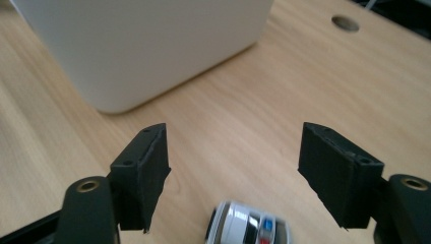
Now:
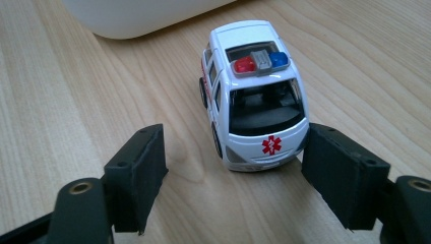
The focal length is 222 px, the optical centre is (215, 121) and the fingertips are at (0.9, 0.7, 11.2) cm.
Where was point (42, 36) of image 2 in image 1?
[58, 112]
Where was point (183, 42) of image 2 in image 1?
[158, 112]
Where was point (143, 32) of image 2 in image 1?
[135, 102]
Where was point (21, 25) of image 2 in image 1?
[40, 106]
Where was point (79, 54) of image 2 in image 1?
[88, 124]
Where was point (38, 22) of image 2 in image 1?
[52, 102]
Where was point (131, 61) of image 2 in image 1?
[125, 126]
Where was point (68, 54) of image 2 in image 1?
[80, 125]
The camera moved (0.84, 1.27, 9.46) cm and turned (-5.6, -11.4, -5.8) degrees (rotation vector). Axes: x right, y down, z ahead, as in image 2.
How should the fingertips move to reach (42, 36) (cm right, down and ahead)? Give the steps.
Same point in image 1: (58, 112)
Lens distortion: small
With the camera's turn undone = (58, 112) rotated by (5.6, 11.4, 5.8) degrees = (118, 80)
Parallax in x = 118 - 42 = 76 px
Pixels from centre = 118 - 215 = -97 px
Depth = (focal length · move right - pixels from centre · move ahead) / parallax = (222 · 0.84 - (-97) · 9.46) / 76 = (186.48 - (-917.62)) / 76 = 1104.1 / 76 = 14.5 cm
Right of the camera ≈ -11.4 cm
Down from the camera ≈ -5.7 cm
Offset = (right, down, depth) - fingertips = (-11.4, -5.7, 14.5) - (0.9, 0.7, 11.2) = (-12.3, -6.4, 3.3) cm
Between the fingers? no
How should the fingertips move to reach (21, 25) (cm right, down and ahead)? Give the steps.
Same point in image 1: (40, 106)
Lens distortion: small
With the camera's turn undone = (40, 106) rotated by (5.6, 11.4, 5.8) degrees = (104, 73)
Parallax in x = 104 - 21 = 83 px
Pixels from centre = 104 - 215 = -111 px
Depth = (focal length · move right - pixels from centre · move ahead) / parallax = (222 · 0.84 - (-111) · 9.46) / 83 = (186.48 - (-1050.06)) / 83 = 1236.54 / 83 = 14.9 cm
Right of the camera = (x - centre x) · depth / focal length = (21 - 215) · 14.9 / 222 = -13.0 cm
Down from the camera = (y - centre y) · depth / focal length = (25 - 121) · 14.9 / 222 = -6.4 cm
Offset = (right, down, depth) - fingertips = (-13.0, -6.4, 14.9) - (0.9, 0.7, 11.2) = (-13.9, -7.1, 3.7) cm
Between the fingers? no
